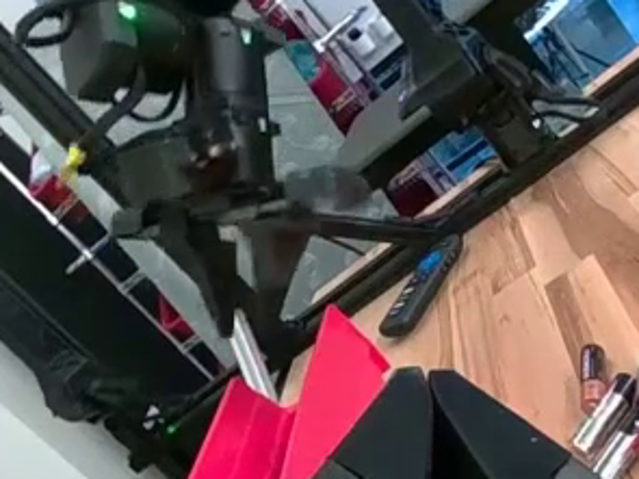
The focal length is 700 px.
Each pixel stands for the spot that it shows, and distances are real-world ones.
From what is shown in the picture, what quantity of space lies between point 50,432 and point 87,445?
0.09 m

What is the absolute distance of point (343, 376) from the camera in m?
0.48

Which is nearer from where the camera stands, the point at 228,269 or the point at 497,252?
the point at 228,269

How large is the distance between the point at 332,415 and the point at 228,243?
139mm

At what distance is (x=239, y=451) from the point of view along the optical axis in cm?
47.4

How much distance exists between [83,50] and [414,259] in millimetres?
467

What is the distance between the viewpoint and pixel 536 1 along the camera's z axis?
1.11 m

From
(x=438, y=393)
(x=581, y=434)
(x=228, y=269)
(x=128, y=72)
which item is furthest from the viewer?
(x=228, y=269)

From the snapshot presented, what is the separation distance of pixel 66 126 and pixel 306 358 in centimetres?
37.1

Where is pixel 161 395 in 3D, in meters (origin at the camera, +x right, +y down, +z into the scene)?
(-0.233, 0.233, 1.054)

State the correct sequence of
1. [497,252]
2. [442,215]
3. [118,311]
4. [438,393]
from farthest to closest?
[118,311]
[442,215]
[497,252]
[438,393]

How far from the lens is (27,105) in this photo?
734 mm

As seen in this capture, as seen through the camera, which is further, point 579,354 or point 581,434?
point 579,354

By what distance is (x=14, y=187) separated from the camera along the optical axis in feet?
7.14

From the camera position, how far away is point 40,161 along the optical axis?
2.25m

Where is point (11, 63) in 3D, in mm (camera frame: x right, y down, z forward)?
(-300, -171, 721)

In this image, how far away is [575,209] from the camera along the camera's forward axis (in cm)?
60.3

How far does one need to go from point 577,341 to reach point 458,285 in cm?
22.3

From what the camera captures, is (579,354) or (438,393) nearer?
(438,393)

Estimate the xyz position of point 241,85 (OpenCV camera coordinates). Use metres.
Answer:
(-0.049, -0.099, 0.469)

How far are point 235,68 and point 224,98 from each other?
0.077 ft

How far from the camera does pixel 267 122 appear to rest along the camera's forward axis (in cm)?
47.8

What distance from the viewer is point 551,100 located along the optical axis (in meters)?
0.76
